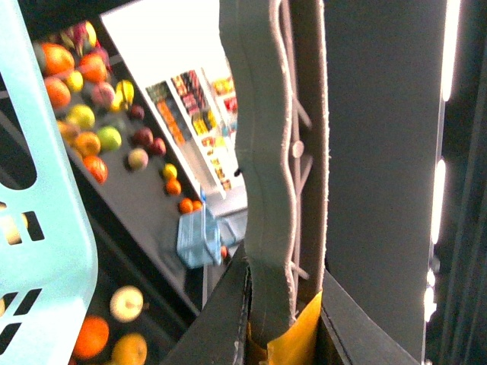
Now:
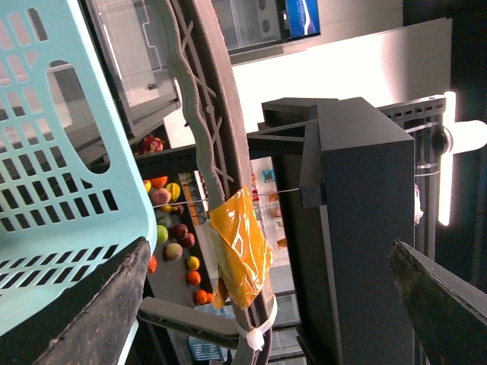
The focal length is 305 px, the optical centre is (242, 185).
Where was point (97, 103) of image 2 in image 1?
out of view
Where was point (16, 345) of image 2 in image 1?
on the gripper
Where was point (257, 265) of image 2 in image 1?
moved
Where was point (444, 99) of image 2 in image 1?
out of view
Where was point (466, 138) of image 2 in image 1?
out of view
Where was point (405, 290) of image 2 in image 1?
on the gripper
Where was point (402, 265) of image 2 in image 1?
on the gripper
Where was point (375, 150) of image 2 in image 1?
out of view
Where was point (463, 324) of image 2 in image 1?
on the gripper
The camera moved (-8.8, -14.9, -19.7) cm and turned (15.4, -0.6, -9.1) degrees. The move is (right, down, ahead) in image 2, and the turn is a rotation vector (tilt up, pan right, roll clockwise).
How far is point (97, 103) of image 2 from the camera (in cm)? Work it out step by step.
In image 1: out of view, so can't triangulate
Depth by eye ≈ 27.8 cm
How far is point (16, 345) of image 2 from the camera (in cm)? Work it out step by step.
In image 1: it moves with the camera, so can't triangulate
Depth by eye ≈ 5.8 cm
